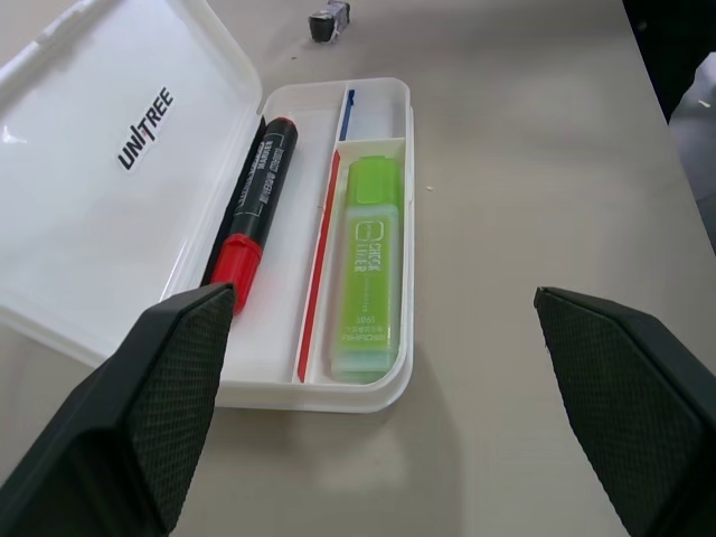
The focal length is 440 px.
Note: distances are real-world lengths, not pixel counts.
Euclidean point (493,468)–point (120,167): 6.5 in
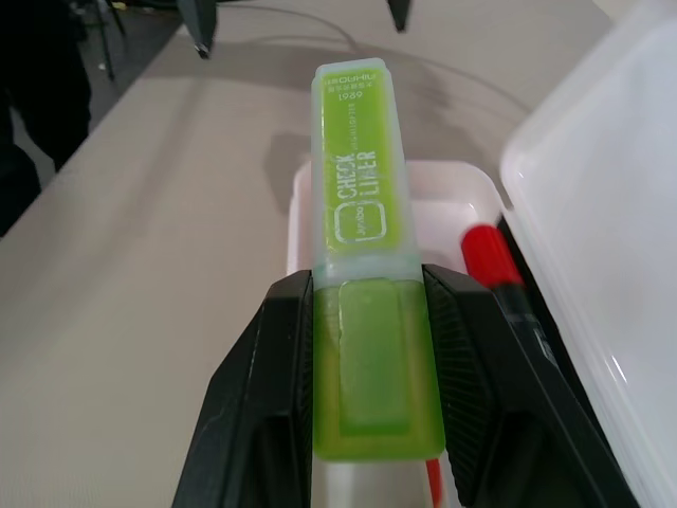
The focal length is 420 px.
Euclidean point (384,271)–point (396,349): 0.7 in
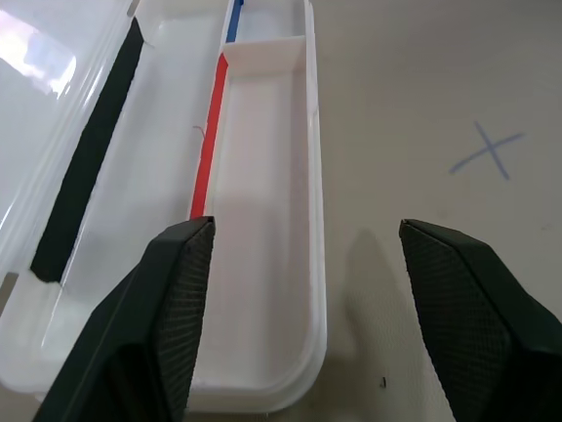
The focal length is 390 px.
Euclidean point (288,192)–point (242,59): 2.7 in
